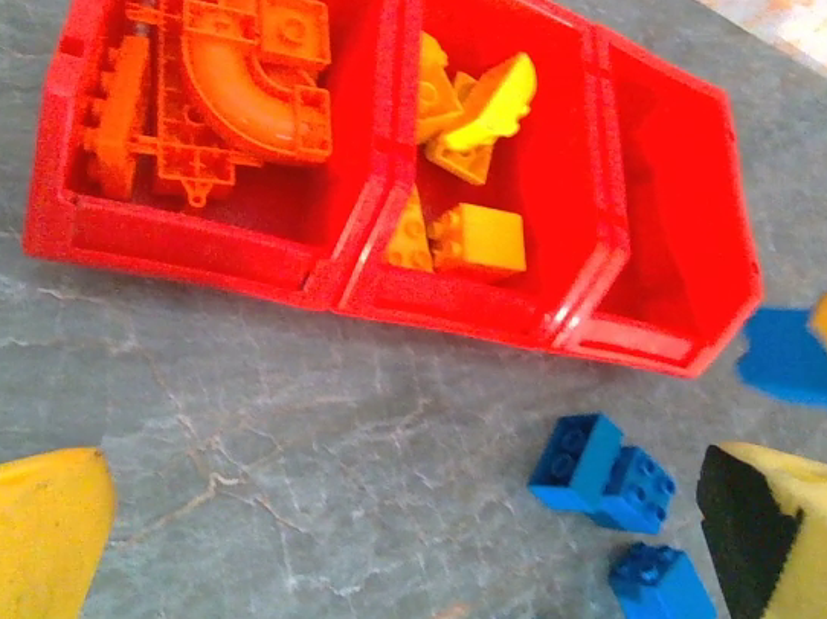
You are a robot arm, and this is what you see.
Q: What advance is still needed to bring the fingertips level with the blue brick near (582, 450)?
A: Approx. 16.9 cm.
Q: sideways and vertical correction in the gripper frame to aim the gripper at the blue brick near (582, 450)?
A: 9.5 cm right; 15.6 cm down.
